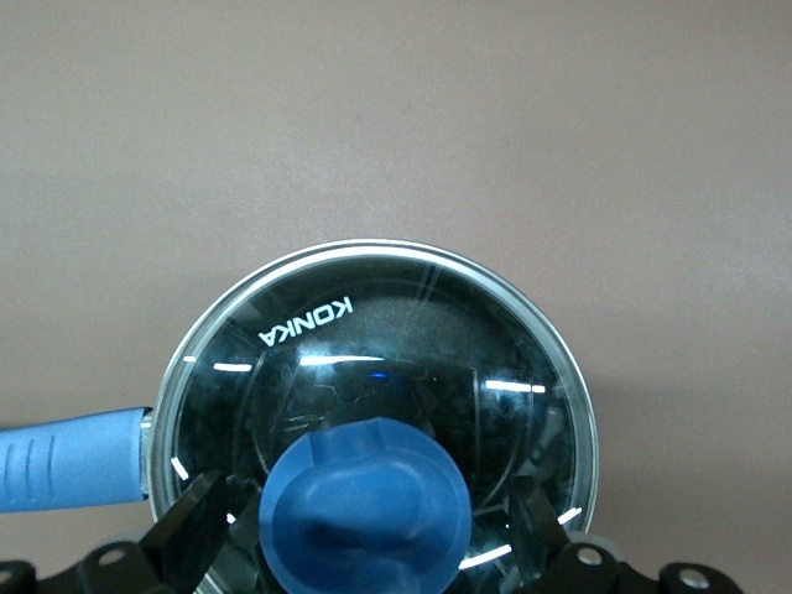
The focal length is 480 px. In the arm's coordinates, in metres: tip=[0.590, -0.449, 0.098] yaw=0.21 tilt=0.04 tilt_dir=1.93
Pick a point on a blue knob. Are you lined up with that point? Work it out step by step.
Blue knob: at (369, 507)
Spot straight below the gripper: (369, 483)
Offset right in the image ~ 0.003 m
Offset up in the image ~ 0.008 m (measured parallel to the ground, though from here the point appears below the landing spot)
Image right, in the arm's axes = (cos(yaw), sin(yaw)) = (cos(0.21), sin(0.21)) = (0.978, 0.208)
Image up, in the arm's axes = (-sin(yaw), cos(yaw)) = (-0.208, 0.978)
Move = offset right * image right + offset up * image up = 0.003 * (0.978, 0.208) + 0.008 * (-0.208, 0.978) = (0.001, 0.008) m
Goal = tip + move = (0.590, -0.449) + (0.001, 0.008) = (0.591, -0.441) m
Length of the move = sqrt(0.001**2 + 0.008**2) = 0.008 m
Lined up (within 0.02 m)? 0.008 < 0.02, so yes
